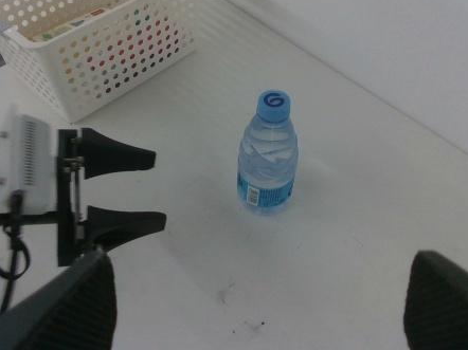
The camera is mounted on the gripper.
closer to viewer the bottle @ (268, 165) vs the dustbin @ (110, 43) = The bottle
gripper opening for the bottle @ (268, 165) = 6.1 cm
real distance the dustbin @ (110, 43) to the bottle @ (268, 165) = 26.3 cm
